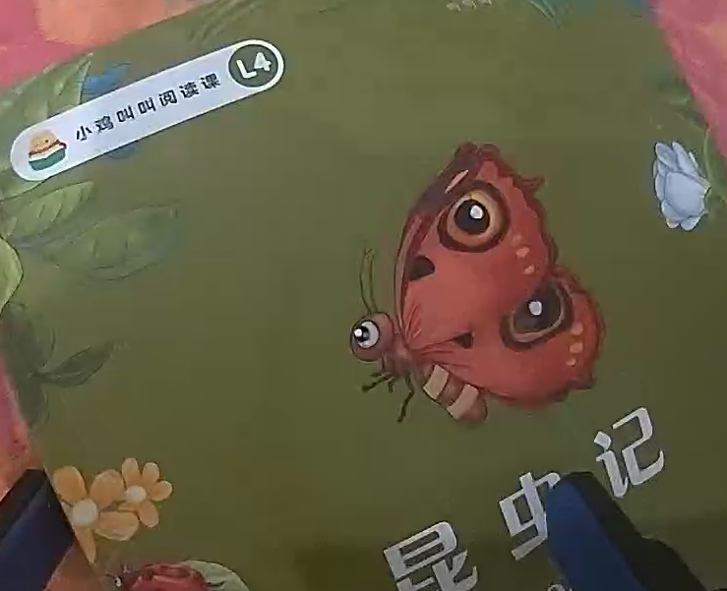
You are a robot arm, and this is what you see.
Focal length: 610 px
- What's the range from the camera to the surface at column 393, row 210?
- 114 millimeters
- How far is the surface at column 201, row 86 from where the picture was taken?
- 109 millimeters
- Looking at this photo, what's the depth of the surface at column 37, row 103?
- 101 millimeters
